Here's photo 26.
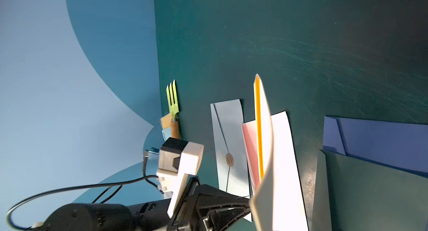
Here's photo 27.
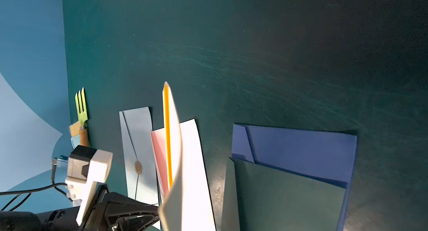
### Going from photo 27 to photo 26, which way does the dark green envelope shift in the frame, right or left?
right

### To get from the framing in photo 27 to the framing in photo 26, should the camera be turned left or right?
left

